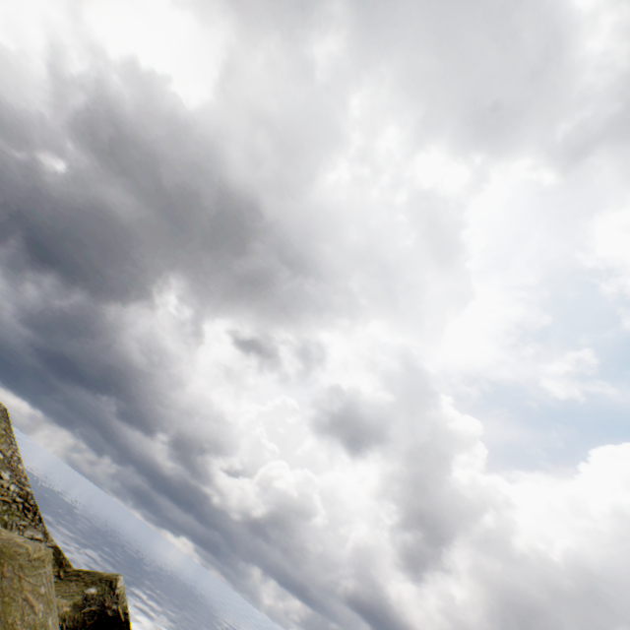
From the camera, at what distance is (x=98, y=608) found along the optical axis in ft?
94.6

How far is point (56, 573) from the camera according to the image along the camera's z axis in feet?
103

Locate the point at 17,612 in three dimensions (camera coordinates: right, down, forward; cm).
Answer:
(-1343, 1343, 1421)

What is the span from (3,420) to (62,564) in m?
22.2

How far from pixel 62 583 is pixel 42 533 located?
762 cm

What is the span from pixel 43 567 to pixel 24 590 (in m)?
1.55

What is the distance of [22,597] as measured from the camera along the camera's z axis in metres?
14.7

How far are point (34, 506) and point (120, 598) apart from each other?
15613 mm

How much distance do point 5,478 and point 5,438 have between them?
22.4 feet

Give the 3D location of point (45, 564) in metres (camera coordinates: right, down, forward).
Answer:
(-14.26, 13.22, 16.69)

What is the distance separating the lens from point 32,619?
579 inches

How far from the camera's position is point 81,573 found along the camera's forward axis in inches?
1259

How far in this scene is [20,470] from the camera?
127 ft

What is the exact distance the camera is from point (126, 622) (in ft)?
97.7

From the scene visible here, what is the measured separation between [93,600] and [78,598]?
4.54ft

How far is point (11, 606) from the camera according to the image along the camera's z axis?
46.3 ft

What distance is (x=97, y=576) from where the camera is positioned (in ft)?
104

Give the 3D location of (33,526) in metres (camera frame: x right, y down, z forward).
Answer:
(-30.75, 23.10, 34.47)
